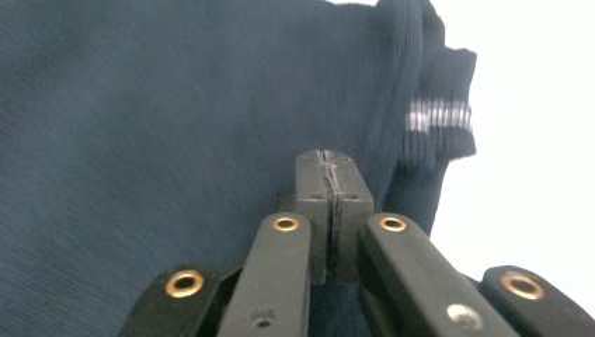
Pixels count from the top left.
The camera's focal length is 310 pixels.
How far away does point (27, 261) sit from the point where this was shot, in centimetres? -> I'd estimate 9.4 cm.
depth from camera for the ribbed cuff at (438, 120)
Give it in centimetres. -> Depth: 14.3 cm.
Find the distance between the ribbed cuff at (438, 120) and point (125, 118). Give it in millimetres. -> I'd say 144 mm.
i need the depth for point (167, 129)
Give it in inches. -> I'd say 5.5 in.
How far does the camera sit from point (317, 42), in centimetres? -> 17.7 cm, roughly.
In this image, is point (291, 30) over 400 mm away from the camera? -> no
